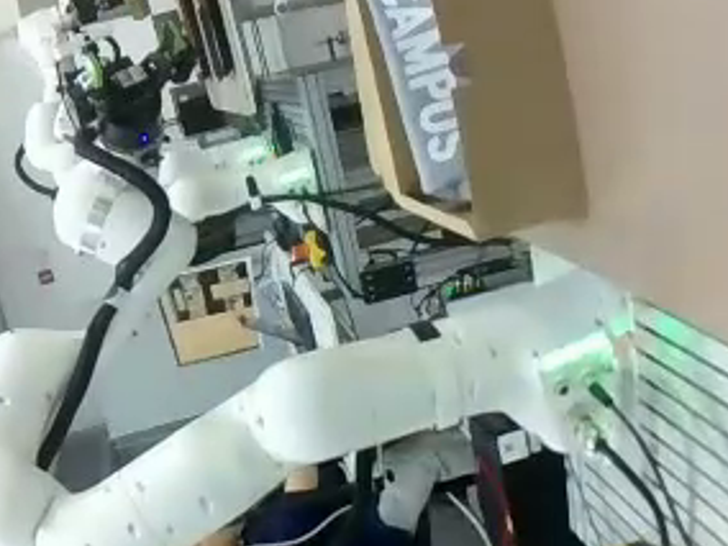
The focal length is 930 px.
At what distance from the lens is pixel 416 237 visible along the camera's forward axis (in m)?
2.545

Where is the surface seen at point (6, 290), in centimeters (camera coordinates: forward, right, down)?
(566.7, -231.0, 8.9)

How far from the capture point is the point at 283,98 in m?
2.684

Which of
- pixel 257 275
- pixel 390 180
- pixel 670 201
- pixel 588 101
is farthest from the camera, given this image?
pixel 257 275

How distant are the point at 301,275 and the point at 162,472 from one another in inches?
75.63

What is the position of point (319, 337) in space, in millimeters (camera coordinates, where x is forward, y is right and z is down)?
(2698, -131, 187)

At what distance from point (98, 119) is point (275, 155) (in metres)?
1.676

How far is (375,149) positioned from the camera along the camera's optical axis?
85.1cm

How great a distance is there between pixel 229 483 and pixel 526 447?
5.049 feet

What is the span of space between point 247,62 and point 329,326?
0.781 metres

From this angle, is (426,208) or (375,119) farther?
(375,119)

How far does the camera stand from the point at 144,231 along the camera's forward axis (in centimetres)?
109.8

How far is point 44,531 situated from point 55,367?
204 mm

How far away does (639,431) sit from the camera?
929 mm

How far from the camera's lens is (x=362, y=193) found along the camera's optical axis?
97.52 inches

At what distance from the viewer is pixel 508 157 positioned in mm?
627

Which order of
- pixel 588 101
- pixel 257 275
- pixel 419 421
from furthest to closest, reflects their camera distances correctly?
pixel 257 275
pixel 419 421
pixel 588 101

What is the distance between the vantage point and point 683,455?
85.7 centimetres

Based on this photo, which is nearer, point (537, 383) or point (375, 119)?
point (375, 119)

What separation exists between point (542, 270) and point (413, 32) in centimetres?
43.3

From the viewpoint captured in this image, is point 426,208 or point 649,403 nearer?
point 426,208

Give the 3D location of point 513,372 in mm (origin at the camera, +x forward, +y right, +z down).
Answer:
(935, 155, 101)

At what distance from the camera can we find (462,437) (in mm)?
2747
